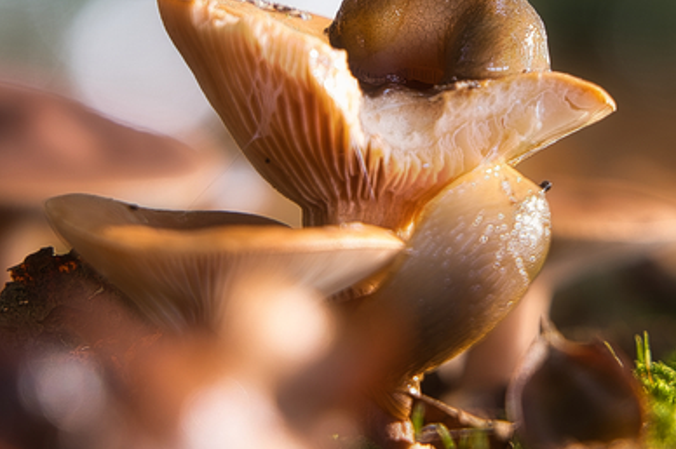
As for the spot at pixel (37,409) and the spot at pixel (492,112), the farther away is the spot at pixel (492,112).
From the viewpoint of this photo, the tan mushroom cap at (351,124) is 11.0 centimeters away.
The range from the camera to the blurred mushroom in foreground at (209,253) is 9.6 centimeters.
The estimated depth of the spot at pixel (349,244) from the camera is 9.8 centimeters.
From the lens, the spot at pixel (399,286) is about 10.9 centimeters away.
